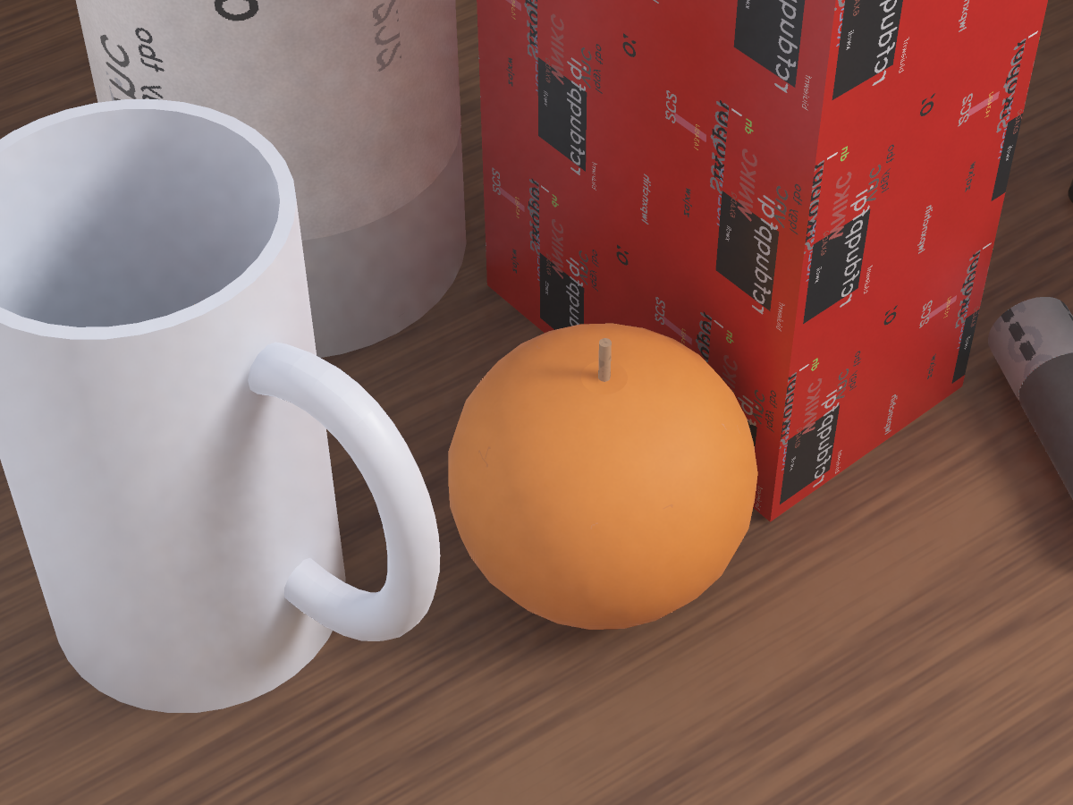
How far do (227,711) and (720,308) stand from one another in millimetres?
137

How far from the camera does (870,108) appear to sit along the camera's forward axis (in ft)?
1.233

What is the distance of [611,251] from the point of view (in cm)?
45.0

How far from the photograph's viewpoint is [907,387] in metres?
0.461

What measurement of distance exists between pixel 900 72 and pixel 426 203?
0.141m

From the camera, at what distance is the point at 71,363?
0.341m

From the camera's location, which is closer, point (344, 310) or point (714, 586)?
point (714, 586)

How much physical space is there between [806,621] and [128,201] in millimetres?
173

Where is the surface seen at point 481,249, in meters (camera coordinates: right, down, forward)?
(-0.015, -0.041, 0.518)

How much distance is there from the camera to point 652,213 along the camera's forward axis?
42.8cm

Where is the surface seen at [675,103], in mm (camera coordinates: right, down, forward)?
(28, -61, 401)

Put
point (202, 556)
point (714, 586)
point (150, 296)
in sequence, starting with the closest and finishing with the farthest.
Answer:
point (202, 556), point (150, 296), point (714, 586)

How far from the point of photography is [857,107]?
372 mm

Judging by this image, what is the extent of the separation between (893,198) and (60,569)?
0.185 meters

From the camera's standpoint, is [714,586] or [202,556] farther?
[714,586]

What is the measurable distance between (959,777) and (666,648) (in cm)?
6.8

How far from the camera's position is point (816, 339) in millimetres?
416

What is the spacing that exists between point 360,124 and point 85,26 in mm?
66

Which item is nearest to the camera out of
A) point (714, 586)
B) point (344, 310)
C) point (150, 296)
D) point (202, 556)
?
point (202, 556)

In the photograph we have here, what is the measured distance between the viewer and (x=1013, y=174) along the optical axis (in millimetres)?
537

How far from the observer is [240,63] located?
423 millimetres

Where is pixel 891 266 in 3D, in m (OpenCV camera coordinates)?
(0.076, -0.029, 0.420)

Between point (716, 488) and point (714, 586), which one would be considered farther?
point (714, 586)
